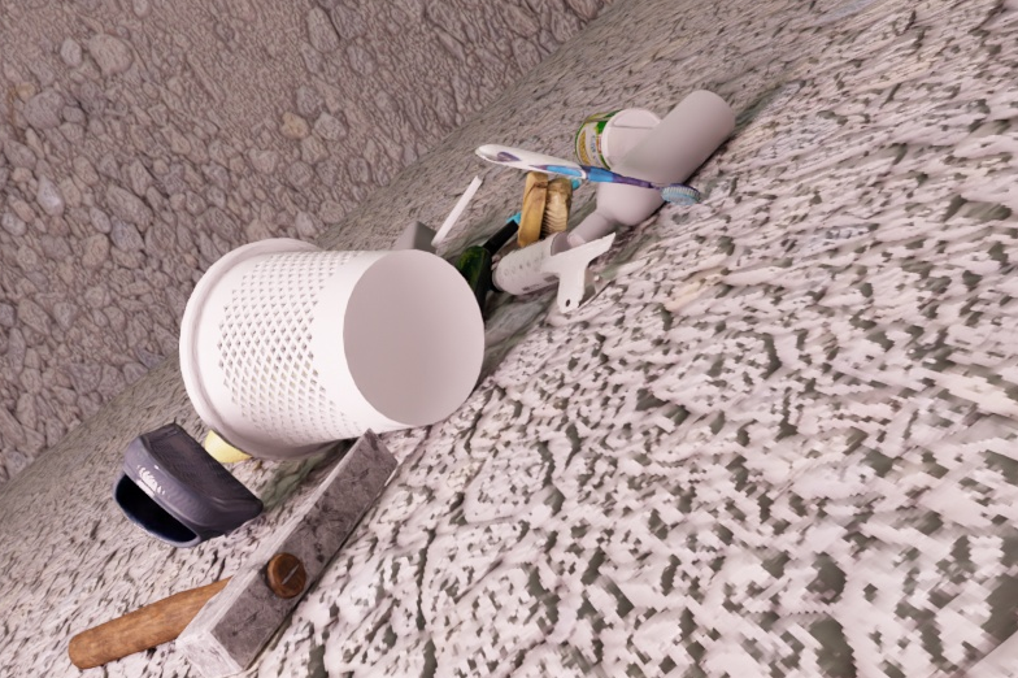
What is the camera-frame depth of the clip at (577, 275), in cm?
93.6
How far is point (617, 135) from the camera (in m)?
1.160
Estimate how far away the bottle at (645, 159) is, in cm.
102.4
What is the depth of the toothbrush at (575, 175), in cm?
97.2
